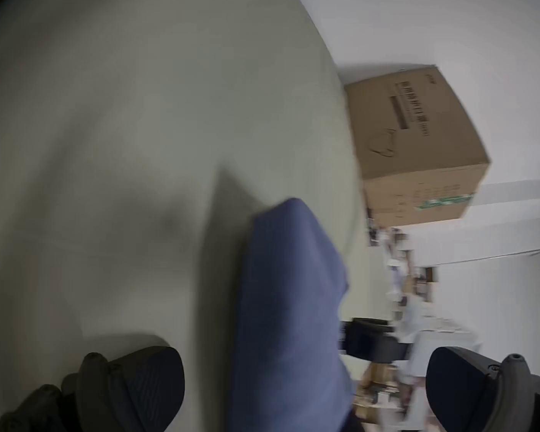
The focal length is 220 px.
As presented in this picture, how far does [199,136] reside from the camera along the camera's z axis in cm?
13.9

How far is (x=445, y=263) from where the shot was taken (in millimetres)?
2288

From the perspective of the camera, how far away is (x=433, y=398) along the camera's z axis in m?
0.047

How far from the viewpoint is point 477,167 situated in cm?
49.1

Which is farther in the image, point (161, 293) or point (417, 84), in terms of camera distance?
point (417, 84)

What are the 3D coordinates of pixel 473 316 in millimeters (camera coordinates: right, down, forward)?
(3032, 1454, 2008)

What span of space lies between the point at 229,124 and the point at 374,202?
78.6 cm

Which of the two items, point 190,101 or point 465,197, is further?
point 465,197

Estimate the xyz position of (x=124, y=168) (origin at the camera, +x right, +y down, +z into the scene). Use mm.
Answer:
(-71, -24, 91)

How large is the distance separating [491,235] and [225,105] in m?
3.693

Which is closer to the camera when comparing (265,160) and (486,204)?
(265,160)

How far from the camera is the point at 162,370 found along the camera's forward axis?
6.2 cm

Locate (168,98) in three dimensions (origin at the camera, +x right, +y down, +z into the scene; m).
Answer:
(-0.065, -0.074, 0.117)

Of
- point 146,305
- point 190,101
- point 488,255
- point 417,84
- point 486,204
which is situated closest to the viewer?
point 146,305

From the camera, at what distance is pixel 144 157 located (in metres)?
0.102

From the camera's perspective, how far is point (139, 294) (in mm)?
86

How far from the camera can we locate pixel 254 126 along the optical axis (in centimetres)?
20.3

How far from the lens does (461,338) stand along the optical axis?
0.188 m

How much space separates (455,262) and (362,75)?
2868mm

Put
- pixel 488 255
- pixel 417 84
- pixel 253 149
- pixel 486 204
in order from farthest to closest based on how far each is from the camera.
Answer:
pixel 488 255
pixel 486 204
pixel 417 84
pixel 253 149

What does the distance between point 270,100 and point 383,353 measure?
1.161ft

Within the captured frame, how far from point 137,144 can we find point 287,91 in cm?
26.5

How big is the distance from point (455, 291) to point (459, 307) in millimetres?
269
